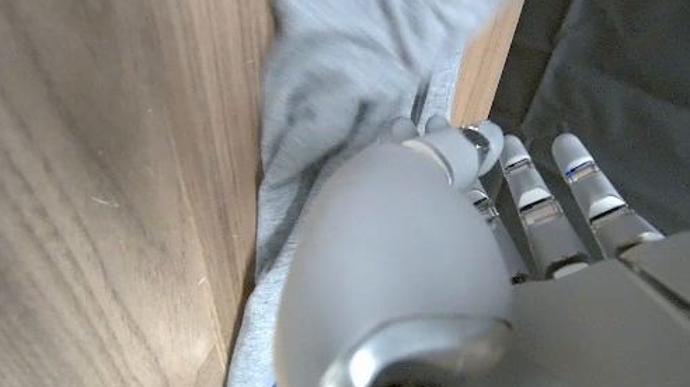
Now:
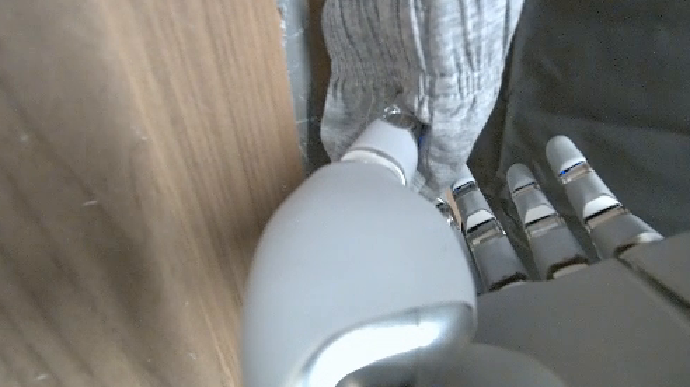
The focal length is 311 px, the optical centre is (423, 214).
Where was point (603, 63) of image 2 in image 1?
[675, 24]
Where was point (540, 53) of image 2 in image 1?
out of view
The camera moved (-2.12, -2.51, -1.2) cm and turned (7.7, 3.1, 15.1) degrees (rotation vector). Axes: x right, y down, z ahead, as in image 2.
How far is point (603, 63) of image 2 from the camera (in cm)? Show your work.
Match in image 1: (675, 24)
Lens distortion: small, but non-square pixels can throw off triangulation
Depth by eye ~ 32.5 cm
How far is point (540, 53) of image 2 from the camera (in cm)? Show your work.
Match in image 1: out of view, so can't triangulate
Depth by eye ~ 35.1 cm
